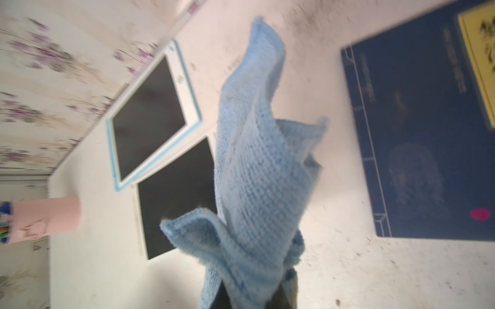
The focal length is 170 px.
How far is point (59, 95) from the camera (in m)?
0.46
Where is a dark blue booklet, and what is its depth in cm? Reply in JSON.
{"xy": [420, 71], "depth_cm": 15.4}
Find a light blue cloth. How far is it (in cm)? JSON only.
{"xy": [248, 243], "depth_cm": 6.5}
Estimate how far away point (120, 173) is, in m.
0.39
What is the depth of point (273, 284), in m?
0.06
